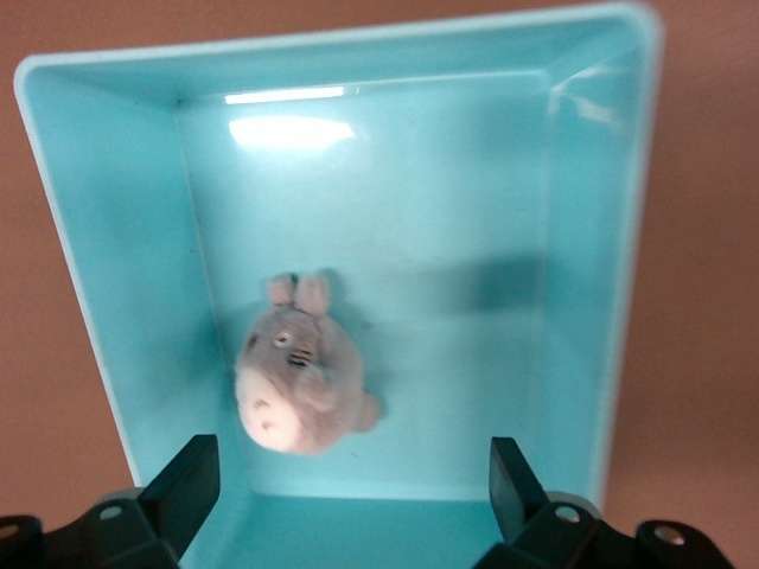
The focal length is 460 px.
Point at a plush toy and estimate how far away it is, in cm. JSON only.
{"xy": [299, 376], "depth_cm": 25.1}
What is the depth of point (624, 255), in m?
0.185
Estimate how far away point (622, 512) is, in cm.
34.3
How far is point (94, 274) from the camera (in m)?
0.215
